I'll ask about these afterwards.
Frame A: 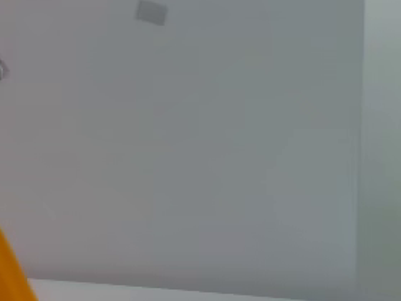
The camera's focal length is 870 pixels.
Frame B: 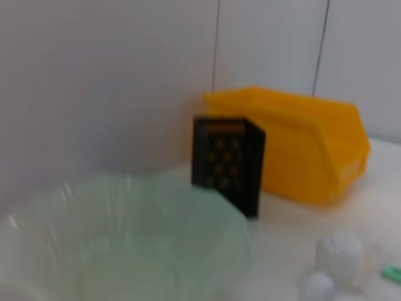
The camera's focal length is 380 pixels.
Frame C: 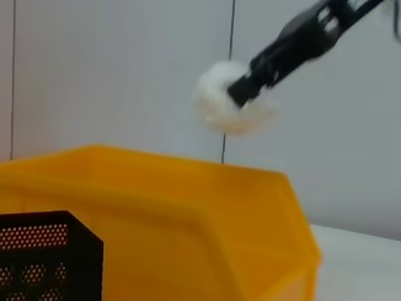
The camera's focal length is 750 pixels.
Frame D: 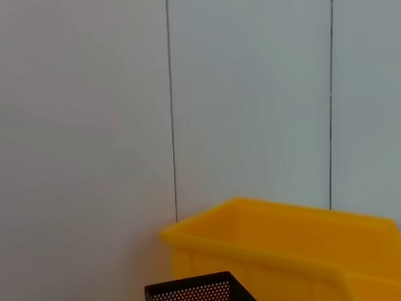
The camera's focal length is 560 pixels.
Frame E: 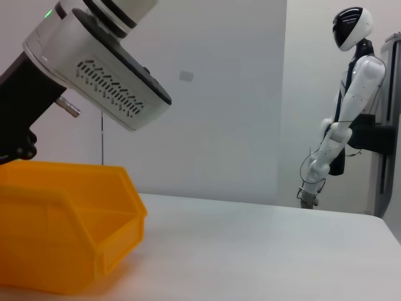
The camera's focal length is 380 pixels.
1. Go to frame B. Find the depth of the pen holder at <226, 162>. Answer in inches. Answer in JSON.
{"result_in": 17.4}
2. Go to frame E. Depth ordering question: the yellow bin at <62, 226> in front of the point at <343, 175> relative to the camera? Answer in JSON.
{"result": true}
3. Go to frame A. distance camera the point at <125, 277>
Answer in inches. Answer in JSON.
{"result_in": 33.9}
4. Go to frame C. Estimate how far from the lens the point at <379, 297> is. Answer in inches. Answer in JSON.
{"result_in": 26.7}
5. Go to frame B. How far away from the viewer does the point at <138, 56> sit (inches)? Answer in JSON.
{"result_in": 19.9}
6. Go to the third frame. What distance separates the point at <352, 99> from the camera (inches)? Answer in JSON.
{"result_in": 35.3}
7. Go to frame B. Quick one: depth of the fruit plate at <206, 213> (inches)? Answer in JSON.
{"result_in": 15.5}
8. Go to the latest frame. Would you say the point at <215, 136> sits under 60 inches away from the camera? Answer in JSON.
{"result": true}
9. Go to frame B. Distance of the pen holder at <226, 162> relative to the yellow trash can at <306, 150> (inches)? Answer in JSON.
{"result_in": 4.7}
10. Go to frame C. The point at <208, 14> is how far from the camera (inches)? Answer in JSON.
{"result_in": 35.7}
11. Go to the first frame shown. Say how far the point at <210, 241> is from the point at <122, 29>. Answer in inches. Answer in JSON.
{"result_in": 8.7}
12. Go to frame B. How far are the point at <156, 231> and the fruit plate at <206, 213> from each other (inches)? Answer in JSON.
{"result_in": 2.4}
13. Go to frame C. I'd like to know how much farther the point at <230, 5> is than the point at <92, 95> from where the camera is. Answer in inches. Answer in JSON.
{"result_in": 9.5}
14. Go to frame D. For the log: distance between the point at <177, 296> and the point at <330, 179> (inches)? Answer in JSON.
{"result_in": 21.7}
